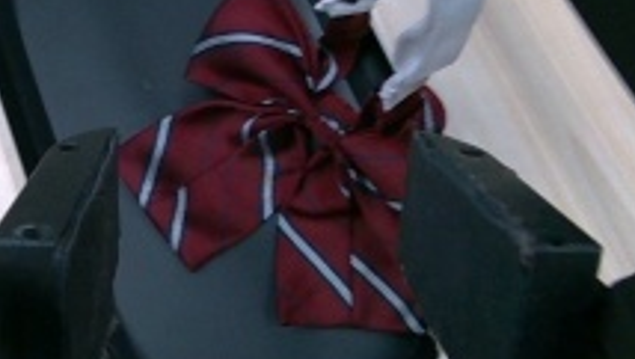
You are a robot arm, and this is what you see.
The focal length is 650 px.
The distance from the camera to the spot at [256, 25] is 10in.
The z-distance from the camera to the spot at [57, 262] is 3in.
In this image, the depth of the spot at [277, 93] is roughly 10in.
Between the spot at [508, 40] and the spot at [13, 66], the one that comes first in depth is the spot at [13, 66].
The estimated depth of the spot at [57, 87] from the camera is 11in.
